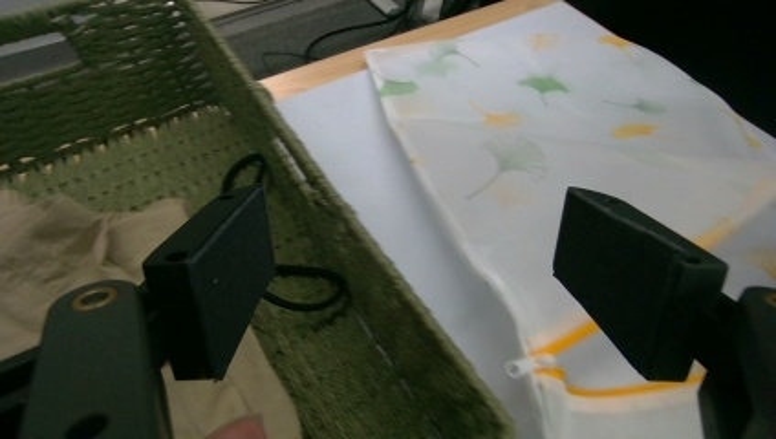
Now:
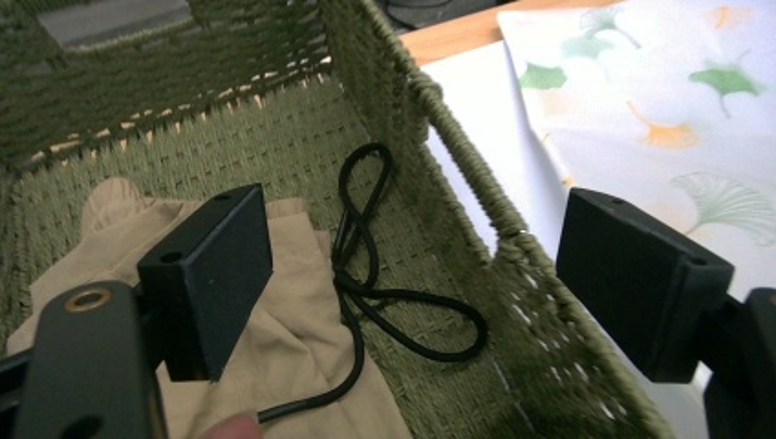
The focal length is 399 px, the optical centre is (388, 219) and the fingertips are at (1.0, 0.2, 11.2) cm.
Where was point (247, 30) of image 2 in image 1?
[134, 70]
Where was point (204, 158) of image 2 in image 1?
[101, 180]
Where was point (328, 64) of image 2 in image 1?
[215, 97]
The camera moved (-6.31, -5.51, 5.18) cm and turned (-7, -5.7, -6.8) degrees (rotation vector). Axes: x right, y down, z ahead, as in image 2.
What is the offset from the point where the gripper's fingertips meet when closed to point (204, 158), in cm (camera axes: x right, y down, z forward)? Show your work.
Same point in image 1: (101, 180)
Lens distortion: small
Without the rotation = (101, 180) rotated by (7, 5.7, 6.8) degrees = (160, 104)
Disparity in y = 104 − 158 = -54 px
Pixels from centre = 104 − 219 = -115 px
Depth = (focal length × move down − pixels from centre × move ahead) ÷ disparity = (399 × (-5.51) − (-115) × 5.18) ÷ (-54) = (-2198.49 − (-595.7)) ÷ (-54) = -1602.79 ÷ (-54) = 29.7 cm
Right of the camera ≈ -13.8 cm
Down from the camera ≈ -4.6 cm
From the fingertips = (right, down, depth) − fingertips = (-13.8, -4.6, 29.7) − (1.0, 0.2, 11.2) = (-14.8, -4.8, 18.5) cm
Between the fingers? no
